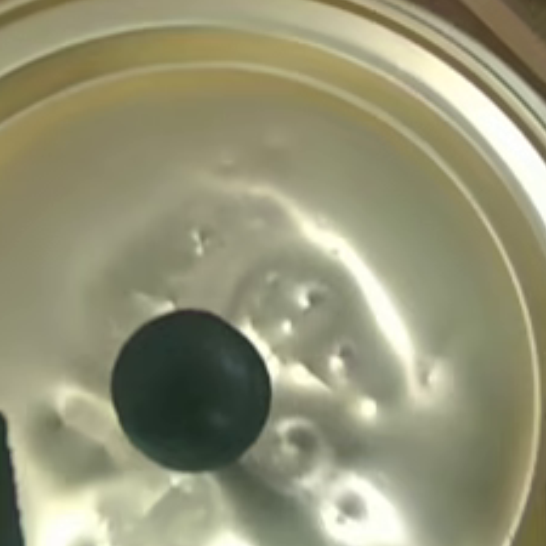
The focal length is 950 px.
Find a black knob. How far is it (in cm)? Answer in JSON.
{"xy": [190, 377], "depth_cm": 15.1}
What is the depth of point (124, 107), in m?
0.188
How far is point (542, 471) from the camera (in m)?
0.184
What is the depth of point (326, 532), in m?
0.172
